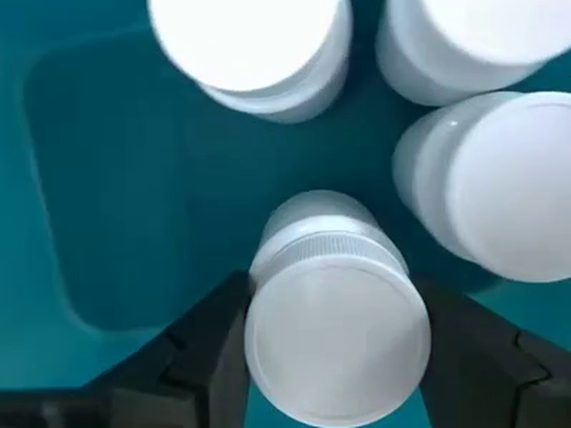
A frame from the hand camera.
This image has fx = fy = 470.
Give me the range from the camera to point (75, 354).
17.6 centimetres
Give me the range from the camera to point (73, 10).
15.5 centimetres
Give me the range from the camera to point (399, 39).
11.2 centimetres
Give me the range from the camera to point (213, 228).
17.2 centimetres
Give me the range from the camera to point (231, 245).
17.2 centimetres
